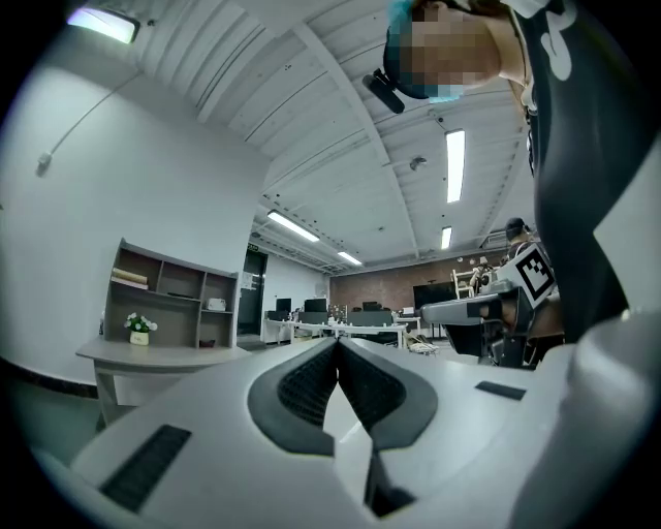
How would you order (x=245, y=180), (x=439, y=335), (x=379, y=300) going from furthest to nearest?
(x=379, y=300), (x=439, y=335), (x=245, y=180)

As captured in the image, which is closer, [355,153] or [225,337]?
[225,337]

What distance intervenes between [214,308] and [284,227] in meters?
2.91

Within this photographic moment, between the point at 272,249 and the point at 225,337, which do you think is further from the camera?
the point at 272,249

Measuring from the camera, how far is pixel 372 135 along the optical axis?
1.44 metres

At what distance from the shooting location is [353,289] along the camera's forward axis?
5894mm

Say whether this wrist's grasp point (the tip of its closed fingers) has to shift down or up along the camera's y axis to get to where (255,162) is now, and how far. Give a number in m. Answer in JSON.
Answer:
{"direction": "up", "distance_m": 1.299}

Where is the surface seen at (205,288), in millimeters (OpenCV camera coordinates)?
(-1040, 210, 1023)

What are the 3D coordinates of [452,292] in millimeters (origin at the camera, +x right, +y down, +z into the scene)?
(3591, 940, 4120)

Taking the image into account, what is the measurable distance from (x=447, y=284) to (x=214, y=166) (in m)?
5.85

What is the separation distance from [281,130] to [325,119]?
21.79 inches

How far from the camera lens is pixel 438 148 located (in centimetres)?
167.4

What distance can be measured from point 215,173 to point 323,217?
2.33 metres

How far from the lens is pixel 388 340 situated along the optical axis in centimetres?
287.9

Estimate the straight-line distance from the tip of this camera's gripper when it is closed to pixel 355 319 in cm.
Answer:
288.0

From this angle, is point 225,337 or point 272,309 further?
point 272,309

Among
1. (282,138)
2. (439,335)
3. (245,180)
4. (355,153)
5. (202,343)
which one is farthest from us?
(439,335)

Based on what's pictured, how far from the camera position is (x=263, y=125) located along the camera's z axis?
4.616 ft

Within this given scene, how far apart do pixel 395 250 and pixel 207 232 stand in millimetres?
4883

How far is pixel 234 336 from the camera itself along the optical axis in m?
1.15

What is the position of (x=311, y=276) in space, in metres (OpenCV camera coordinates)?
(-0.969, 0.551, 6.089)

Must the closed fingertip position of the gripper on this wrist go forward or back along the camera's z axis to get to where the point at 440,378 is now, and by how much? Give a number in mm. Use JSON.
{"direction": "back", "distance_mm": 63}

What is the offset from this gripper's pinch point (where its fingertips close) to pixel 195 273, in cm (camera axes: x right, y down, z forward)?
(-108.6, 3.0, 85.5)

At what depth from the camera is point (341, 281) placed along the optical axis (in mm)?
6216

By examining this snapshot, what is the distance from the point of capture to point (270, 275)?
15.672ft

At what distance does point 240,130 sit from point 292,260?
447.6 centimetres

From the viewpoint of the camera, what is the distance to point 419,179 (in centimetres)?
227.0
